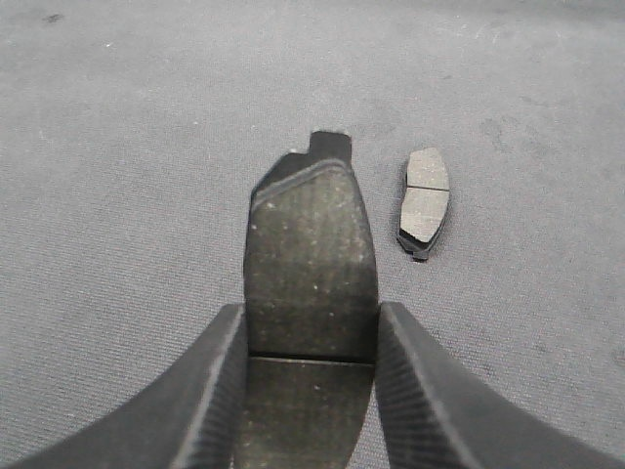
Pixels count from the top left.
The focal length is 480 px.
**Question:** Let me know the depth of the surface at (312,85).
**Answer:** Around 49.3 cm

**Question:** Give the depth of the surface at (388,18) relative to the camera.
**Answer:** Around 57.1 cm

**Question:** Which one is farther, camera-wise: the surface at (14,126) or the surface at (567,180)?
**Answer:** The surface at (14,126)

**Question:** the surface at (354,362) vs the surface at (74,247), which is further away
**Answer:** The surface at (74,247)

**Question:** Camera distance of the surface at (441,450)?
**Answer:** Around 7.6 cm

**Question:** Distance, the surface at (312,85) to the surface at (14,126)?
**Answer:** Around 29.1 cm

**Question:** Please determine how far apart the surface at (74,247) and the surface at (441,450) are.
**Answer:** Around 36.1 cm

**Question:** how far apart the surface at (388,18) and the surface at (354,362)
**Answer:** Around 53.0 cm

